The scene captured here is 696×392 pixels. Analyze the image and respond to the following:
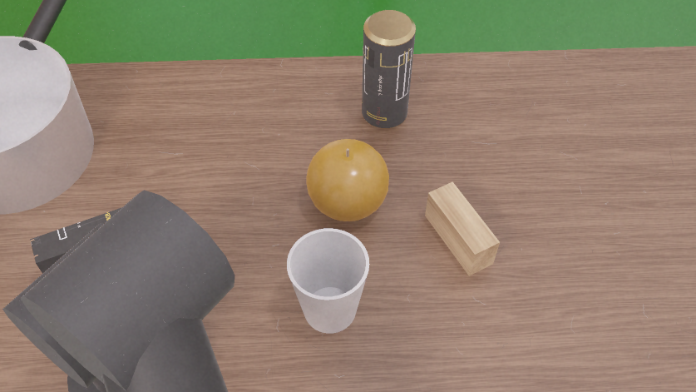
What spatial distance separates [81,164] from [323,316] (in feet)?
1.10

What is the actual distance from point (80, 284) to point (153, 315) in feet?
0.14

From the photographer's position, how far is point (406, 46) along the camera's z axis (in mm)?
743

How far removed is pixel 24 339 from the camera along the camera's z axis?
691 mm

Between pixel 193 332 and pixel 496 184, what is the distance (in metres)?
0.46

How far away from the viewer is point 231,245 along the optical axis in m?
0.75

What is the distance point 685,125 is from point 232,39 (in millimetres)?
1403

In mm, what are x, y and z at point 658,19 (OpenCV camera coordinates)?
(870, -493, 2059)

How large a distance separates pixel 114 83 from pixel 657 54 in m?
0.67

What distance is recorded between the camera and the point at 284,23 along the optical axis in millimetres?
2048

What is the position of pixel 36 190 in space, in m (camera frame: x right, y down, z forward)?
(-0.321, -0.006, 0.760)

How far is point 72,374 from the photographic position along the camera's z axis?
0.53 metres

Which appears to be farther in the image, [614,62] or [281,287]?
[614,62]

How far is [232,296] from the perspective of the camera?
28.23 inches

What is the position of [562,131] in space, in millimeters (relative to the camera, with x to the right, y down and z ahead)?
(245, -73, 841)

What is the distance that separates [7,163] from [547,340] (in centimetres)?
54.3

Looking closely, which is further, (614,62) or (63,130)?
(614,62)

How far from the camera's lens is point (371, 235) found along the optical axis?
0.76 m

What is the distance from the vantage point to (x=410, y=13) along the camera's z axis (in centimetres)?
207.3

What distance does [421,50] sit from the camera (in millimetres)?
1986
